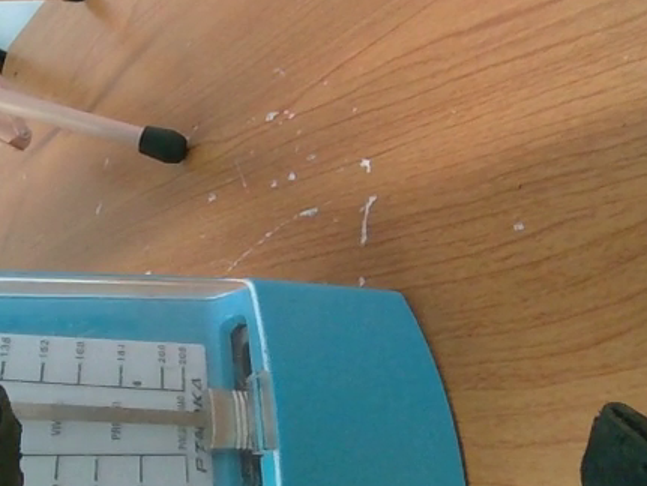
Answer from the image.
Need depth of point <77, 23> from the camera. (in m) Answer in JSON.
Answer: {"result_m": 0.605}
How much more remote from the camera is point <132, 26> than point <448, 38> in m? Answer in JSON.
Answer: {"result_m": 0.251}
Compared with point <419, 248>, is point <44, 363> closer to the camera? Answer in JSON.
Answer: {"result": true}
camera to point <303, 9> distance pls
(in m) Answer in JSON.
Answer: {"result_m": 0.302}
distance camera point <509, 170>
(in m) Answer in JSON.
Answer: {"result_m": 0.193}
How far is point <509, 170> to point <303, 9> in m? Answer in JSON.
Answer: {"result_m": 0.163}
